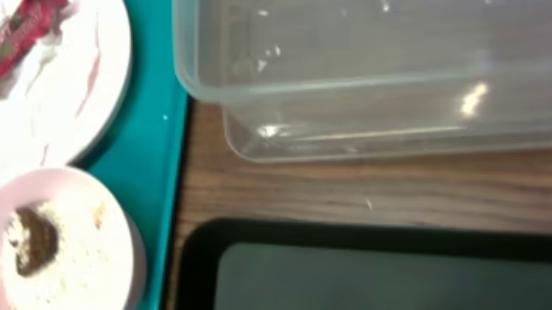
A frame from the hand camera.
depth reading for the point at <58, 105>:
35.0 cm
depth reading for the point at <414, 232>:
28.6 cm
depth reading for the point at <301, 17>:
32.9 cm
